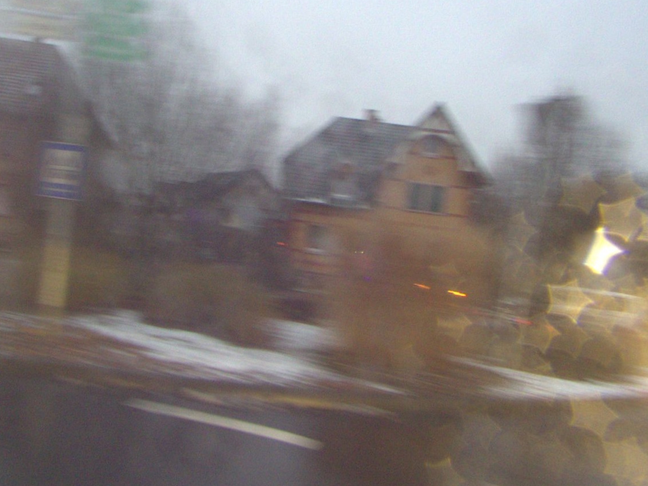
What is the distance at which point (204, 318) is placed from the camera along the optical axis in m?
8.93

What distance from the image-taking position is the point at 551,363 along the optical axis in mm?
9152

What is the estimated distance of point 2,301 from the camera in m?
8.49

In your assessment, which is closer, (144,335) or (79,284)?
(144,335)

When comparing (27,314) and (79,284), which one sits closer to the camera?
(27,314)

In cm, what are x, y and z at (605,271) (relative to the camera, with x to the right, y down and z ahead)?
(763, 76, 1651)

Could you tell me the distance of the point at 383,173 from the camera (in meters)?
31.0

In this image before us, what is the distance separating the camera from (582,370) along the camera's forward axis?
9123 millimetres

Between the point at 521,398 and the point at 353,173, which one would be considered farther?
the point at 353,173

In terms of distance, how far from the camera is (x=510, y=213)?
713 inches

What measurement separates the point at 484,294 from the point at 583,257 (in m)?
9.16

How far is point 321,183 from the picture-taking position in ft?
102

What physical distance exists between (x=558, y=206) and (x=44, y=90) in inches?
560

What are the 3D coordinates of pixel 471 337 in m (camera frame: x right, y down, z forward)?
(1.98, 1.24, 7.97)

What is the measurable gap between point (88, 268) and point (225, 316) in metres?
2.56

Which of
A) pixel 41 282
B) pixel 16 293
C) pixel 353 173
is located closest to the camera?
pixel 41 282

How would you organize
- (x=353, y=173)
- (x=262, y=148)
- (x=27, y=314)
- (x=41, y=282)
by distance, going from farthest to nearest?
(x=353, y=173)
(x=262, y=148)
(x=41, y=282)
(x=27, y=314)

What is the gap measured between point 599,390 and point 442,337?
2783mm

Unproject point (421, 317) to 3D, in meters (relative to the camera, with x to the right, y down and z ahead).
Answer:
(1.20, 0.91, 7.32)

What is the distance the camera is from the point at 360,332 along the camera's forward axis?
292 inches

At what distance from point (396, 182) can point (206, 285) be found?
22.5m

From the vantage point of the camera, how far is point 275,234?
13873 millimetres

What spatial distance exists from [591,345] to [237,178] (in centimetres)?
794
